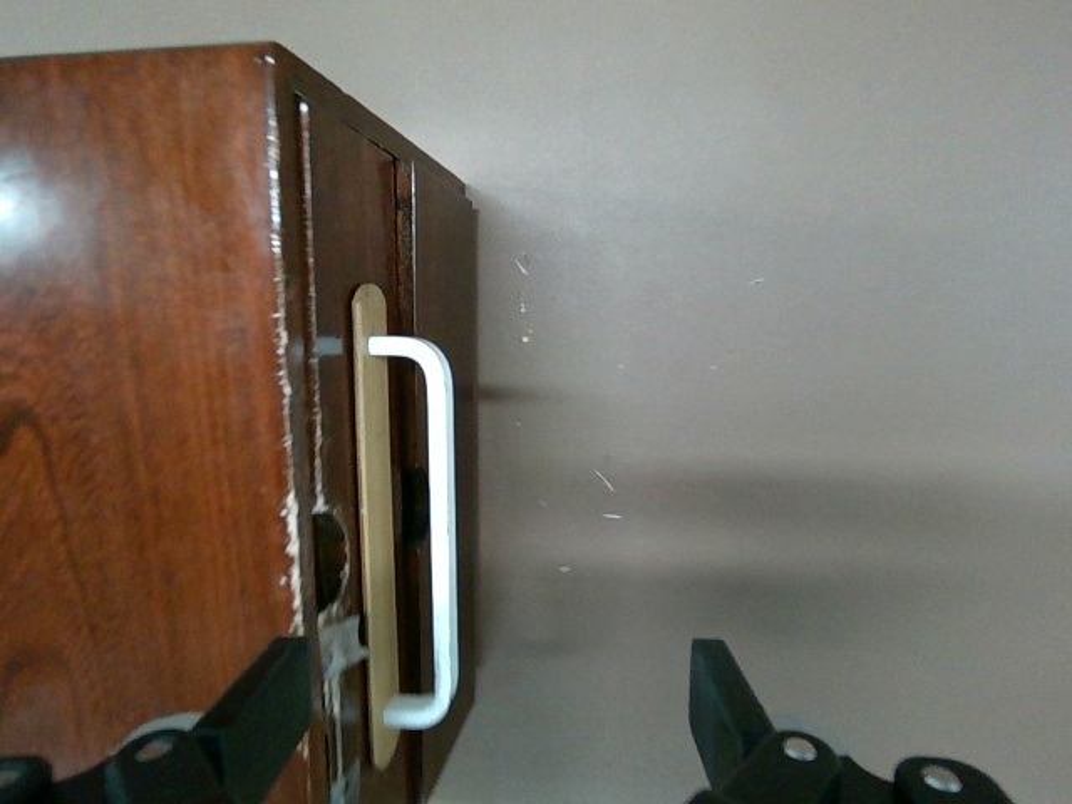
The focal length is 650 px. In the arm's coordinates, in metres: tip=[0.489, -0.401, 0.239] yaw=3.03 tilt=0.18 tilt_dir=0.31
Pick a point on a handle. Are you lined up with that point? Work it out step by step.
Handle: at (436, 520)
Going straight down, the gripper lands at: (590, 444)
Offset right in the image: about -0.046 m
Offset up in the image: about 0.005 m (measured parallel to the ground, though from here the point appears below the landing spot)
Image right, in the arm's axes = (cos(yaw), sin(yaw)) = (cos(3.03), sin(3.03)) = (-0.994, 0.111)
Image up, in the arm's axes = (-sin(yaw), cos(yaw)) = (-0.111, -0.994)
Move = offset right * image right + offset up * image up = -0.046 * (-0.994, 0.111) + 0.005 * (-0.111, -0.994) = (0.045, -0.010) m
New position = tip + move = (0.489, -0.401) + (0.045, -0.010) = (0.534, -0.411) m
Distance to move = sqrt(0.045^2 + (-0.010)^2) = 0.046 m
Lined up (within 0.02 m)? 0.046 >= 0.02, so no
